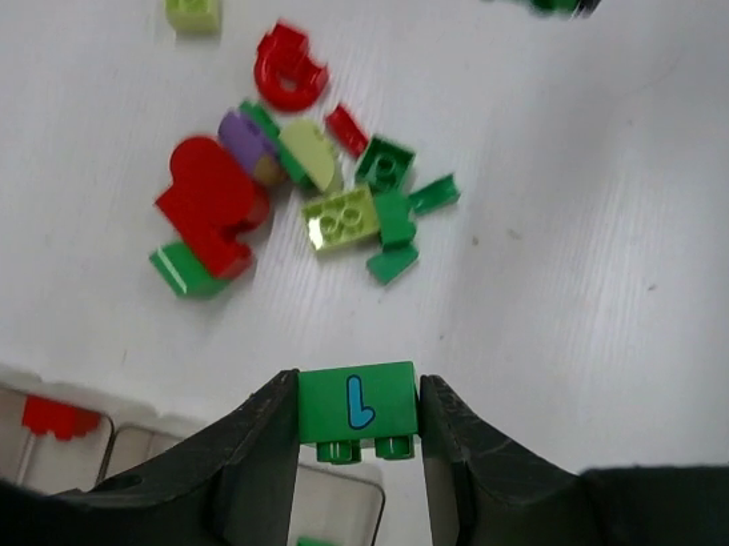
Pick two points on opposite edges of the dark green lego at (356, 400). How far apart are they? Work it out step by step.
Real size ≈ 2.2 cm
Edge pixels: (354, 366), (361, 449)
Size in the image = sqrt((361 - 354)^2 + (449 - 366)^2) = 83 px
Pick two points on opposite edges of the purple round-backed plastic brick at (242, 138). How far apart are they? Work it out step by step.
Real size ≈ 3.2 cm
Edge pixels: (224, 118), (259, 157)
Size in the image = sqrt((259 - 224)^2 + (157 - 118)^2) = 52 px
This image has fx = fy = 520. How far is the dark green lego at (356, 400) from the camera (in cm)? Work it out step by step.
Depth = focal length * real size / size in the image = 520 * 2.2 / 83 = 13.8 cm
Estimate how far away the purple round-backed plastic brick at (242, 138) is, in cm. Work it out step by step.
Depth = focal length * real size / size in the image = 520 * 3.2 / 52 = 32.0 cm
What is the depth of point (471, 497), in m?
0.060
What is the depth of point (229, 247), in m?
0.324
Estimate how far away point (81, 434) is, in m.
0.329
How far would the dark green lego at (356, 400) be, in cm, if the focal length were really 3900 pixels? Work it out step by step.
Depth = focal length * real size / size in the image = 3900 * 2.2 / 83 = 103.4 cm
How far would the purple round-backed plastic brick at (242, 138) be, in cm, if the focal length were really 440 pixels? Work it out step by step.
Depth = focal length * real size / size in the image = 440 * 3.2 / 52 = 27.1 cm
